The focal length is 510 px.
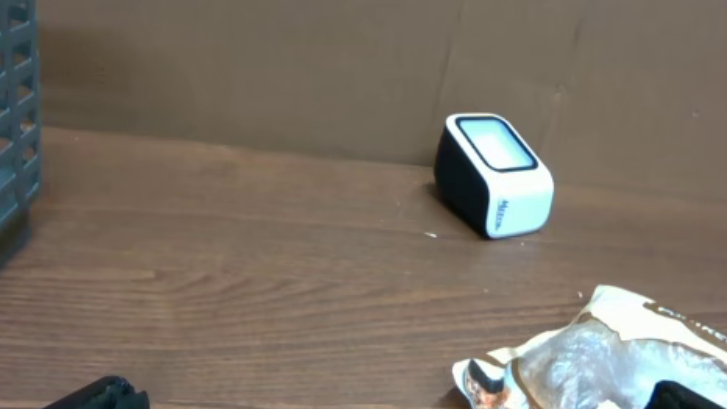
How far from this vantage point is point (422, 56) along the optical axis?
585mm

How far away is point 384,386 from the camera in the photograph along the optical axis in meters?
0.317

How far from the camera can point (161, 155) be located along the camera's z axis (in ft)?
1.844

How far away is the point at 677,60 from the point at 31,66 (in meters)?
0.656

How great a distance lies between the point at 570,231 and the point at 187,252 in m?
0.390

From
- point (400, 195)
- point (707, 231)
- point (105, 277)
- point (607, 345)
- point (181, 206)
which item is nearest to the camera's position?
point (607, 345)

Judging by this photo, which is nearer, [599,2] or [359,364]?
[359,364]

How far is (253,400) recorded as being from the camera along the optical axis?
294mm

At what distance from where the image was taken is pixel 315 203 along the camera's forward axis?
51.7cm

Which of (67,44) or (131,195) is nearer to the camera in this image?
(131,195)

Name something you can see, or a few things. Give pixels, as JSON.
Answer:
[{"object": "crumpled clear-and-tan plastic snack packet", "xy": [631, 391]}, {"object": "dark window", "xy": [496, 142]}]

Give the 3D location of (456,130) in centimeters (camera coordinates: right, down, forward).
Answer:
(9.5, -7.5, 52.0)

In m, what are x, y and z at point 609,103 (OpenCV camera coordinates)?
(0.305, -0.125, 0.622)

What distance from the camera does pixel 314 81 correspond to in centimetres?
59.3

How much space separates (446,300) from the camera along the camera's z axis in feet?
1.334

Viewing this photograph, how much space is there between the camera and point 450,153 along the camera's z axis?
528 millimetres

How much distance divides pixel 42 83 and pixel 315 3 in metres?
0.316

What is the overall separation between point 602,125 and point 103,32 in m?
0.592
